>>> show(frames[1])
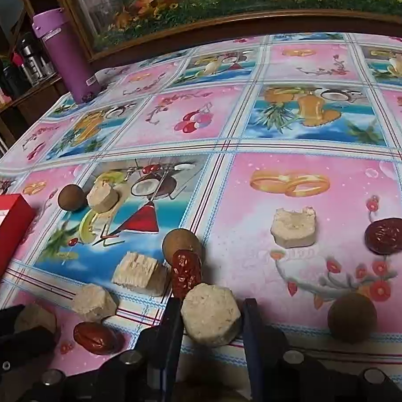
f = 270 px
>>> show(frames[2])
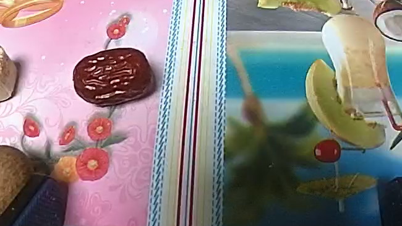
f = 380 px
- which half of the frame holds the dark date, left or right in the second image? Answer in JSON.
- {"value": "left"}
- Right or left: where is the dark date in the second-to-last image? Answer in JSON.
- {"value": "right"}
